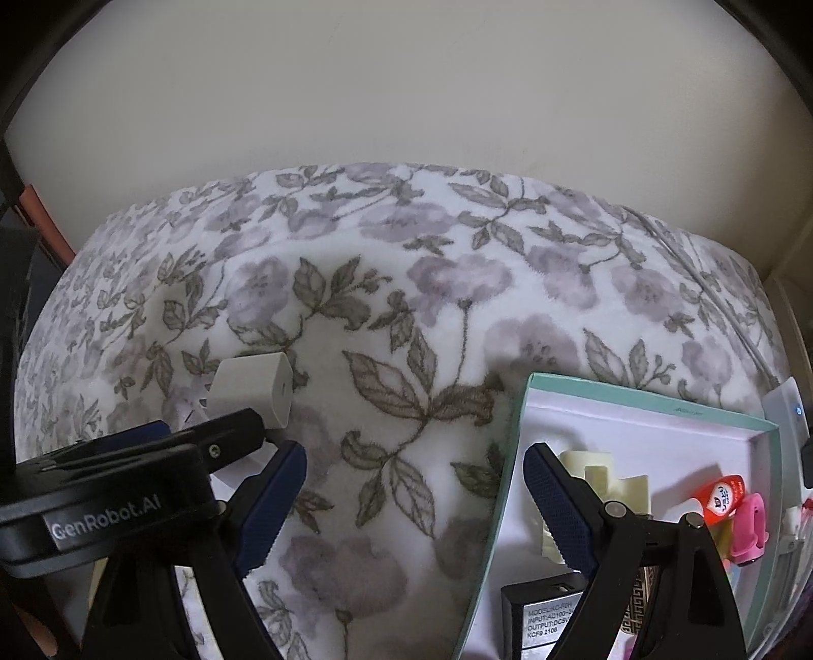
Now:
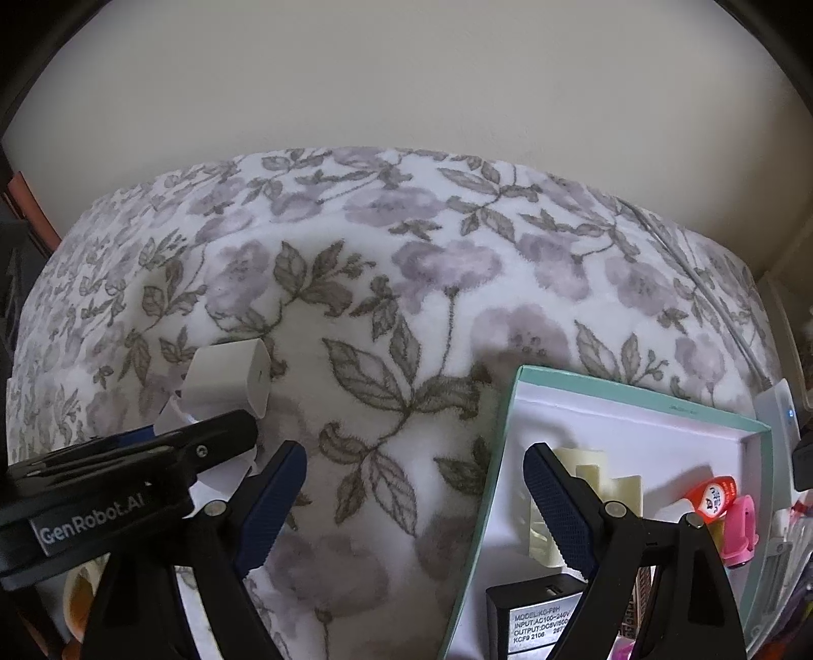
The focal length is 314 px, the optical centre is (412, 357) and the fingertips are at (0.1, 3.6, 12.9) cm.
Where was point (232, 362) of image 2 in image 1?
[256, 373]
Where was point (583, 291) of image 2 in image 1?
[590, 300]
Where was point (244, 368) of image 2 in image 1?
[268, 380]
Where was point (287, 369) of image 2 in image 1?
[309, 380]
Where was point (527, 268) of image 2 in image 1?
[536, 279]
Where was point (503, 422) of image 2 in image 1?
[515, 427]
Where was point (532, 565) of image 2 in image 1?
[546, 564]
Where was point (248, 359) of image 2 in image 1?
[271, 372]
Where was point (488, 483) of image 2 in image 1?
[501, 486]
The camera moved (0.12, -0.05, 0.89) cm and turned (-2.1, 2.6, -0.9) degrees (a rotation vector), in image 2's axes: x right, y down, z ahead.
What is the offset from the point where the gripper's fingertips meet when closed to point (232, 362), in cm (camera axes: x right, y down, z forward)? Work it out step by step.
Match in image 1: (256, 373)
Lens distortion: too large to triangulate
Depth by eye: about 14.1 cm
Right of the camera: about -9.2 cm
Down from the camera: about 0.2 cm
Offset = (right, down, depth) - fingertips = (-9.2, 0.2, 14.1) - (0.1, 3.6, 12.9) = (-9.3, -3.4, 1.2) cm
If I closed now, would that point be between the fingertips? no
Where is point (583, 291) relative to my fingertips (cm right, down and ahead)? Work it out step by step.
Match in image 1: (590, 300)
Lens distortion: too large to triangulate
Depth by eye: about 18.9 cm
Right of the camera: about 11.7 cm
Down from the camera: about -4.6 cm
Offset = (right, down, depth) - fingertips = (11.7, -4.6, 18.9) - (0.1, 3.6, 12.9) = (11.6, -8.2, 6.0) cm
If I closed now, would that point be between the fingertips? no
